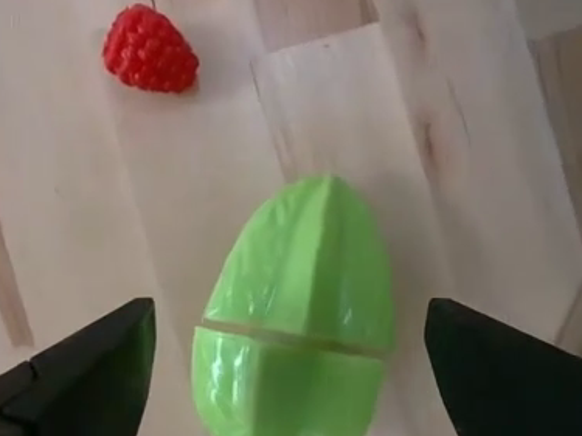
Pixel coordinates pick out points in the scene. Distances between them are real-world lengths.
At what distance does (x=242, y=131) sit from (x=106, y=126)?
0.04m

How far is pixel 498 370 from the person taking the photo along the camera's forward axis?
8.3cm

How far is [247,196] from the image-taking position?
160 millimetres

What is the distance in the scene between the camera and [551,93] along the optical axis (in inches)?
6.68

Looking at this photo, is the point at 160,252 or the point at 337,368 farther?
the point at 160,252

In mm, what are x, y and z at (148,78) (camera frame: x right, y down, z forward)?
(-42, -41, 145)

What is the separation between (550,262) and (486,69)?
0.07 metres

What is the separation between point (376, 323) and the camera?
0.421 feet

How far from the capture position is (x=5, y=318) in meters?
0.15

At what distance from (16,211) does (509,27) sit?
169mm

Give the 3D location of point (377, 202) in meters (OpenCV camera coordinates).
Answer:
(0.027, -0.005, 0.163)

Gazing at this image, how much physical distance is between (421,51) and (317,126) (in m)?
0.04

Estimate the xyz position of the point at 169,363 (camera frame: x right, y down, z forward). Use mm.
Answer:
(-38, 46, 155)

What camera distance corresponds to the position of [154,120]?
15.8 centimetres

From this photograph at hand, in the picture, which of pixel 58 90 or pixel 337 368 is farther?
pixel 58 90

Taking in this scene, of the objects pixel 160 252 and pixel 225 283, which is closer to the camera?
pixel 225 283

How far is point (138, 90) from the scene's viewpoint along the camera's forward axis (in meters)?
0.16

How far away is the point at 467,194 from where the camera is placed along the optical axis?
0.544 feet

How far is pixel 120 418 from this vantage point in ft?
0.27

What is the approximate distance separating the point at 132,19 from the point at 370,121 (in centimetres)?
7.8

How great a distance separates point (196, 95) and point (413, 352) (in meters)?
0.11
